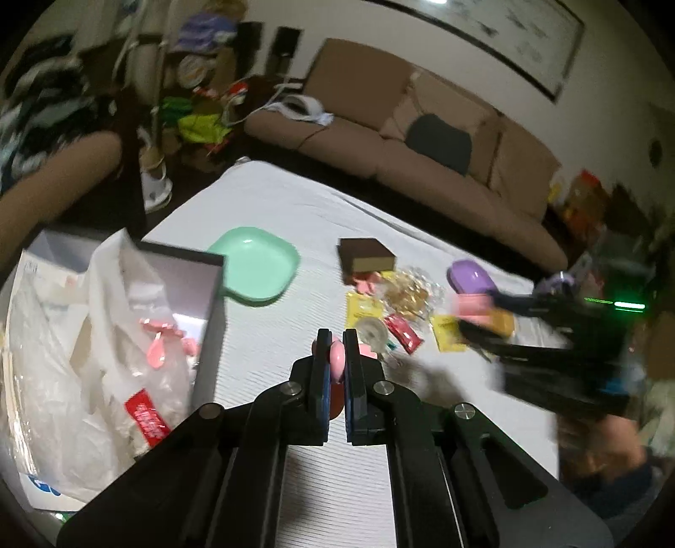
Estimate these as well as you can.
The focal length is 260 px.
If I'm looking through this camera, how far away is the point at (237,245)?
38.3 centimetres
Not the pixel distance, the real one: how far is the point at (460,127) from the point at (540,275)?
95.8 centimetres
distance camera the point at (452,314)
44.5 centimetres
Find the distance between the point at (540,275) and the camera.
113.7 centimetres
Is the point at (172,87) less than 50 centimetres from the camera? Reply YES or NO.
NO
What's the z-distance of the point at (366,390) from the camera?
8.0 centimetres
